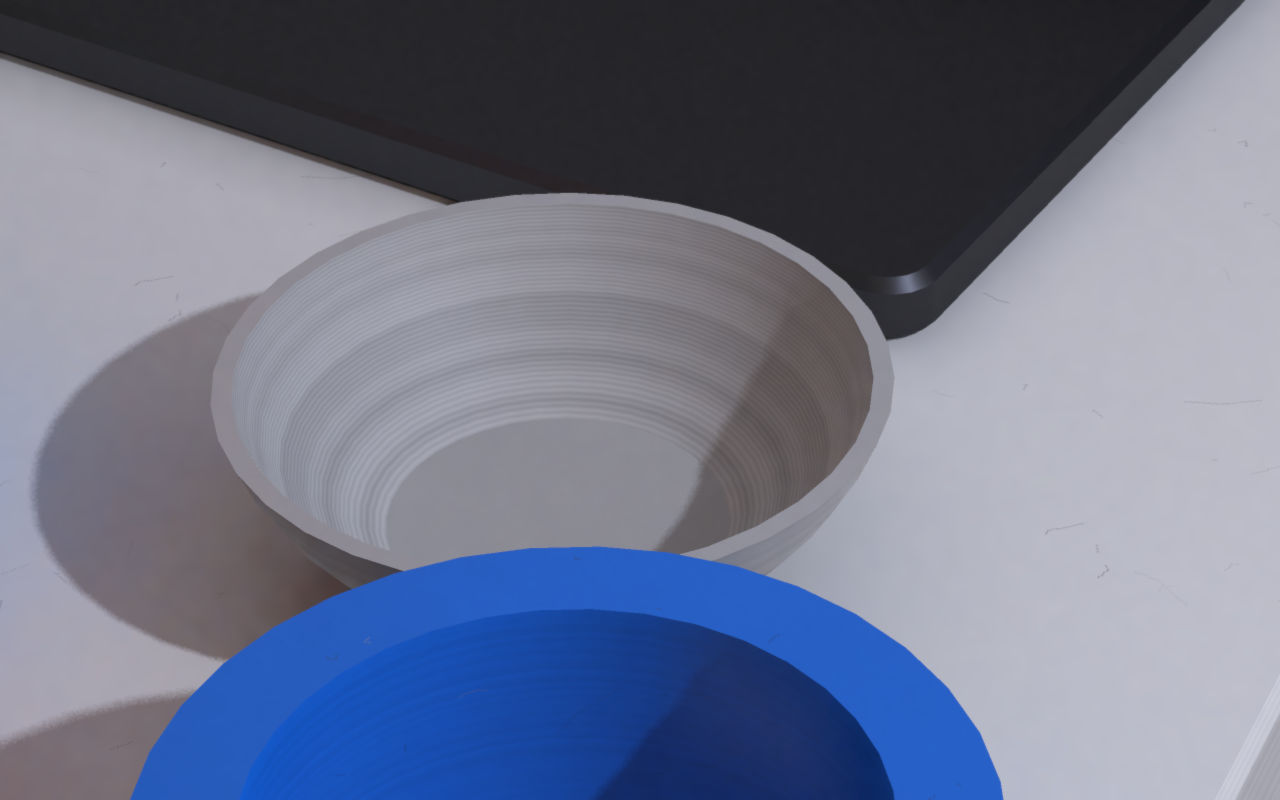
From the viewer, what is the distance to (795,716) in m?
0.425

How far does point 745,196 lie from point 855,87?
0.040m

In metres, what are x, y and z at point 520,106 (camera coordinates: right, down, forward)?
(-0.021, -0.050, 0.600)

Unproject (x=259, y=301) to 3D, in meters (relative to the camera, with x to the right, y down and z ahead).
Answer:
(-0.057, -0.015, 0.519)

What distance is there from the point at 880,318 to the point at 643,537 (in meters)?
0.067

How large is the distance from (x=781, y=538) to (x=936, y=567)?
46 mm

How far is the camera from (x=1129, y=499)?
0.526 m

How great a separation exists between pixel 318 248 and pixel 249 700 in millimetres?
180

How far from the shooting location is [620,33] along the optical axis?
620mm

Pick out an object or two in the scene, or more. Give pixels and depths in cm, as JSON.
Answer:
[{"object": "bowl", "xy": [552, 387], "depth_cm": 54.0}]

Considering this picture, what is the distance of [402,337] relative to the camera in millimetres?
535

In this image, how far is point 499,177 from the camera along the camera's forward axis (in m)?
0.586

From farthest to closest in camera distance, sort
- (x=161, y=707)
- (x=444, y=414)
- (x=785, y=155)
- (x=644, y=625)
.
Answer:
(x=785, y=155), (x=444, y=414), (x=161, y=707), (x=644, y=625)

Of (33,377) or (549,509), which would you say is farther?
(33,377)

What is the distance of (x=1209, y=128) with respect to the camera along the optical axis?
2.013 ft

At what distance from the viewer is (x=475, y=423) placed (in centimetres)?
53.6

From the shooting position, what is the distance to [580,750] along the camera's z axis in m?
0.444

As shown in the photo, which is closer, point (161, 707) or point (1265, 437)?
point (161, 707)
